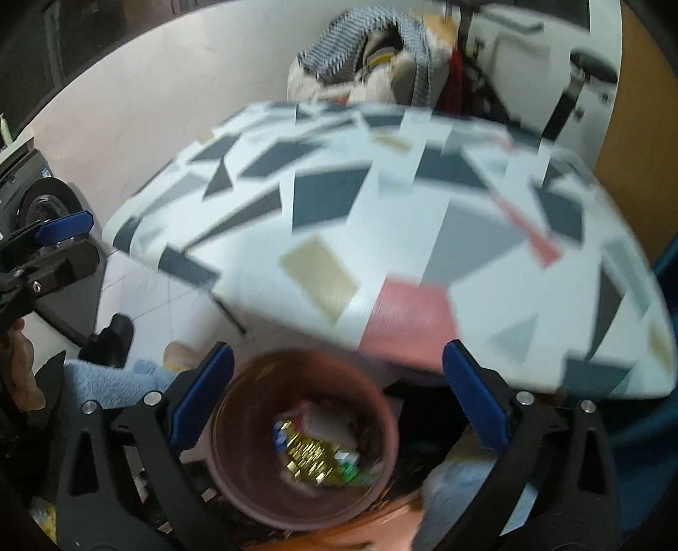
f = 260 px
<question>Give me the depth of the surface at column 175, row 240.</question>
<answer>29.5 cm</answer>
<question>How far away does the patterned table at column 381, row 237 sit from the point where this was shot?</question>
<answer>26.3 cm</answer>
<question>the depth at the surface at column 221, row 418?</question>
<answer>31.5 cm</answer>
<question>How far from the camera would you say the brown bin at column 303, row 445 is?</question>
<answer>38.0 cm</answer>
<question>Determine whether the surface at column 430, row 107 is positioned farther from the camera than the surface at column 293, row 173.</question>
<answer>Yes</answer>
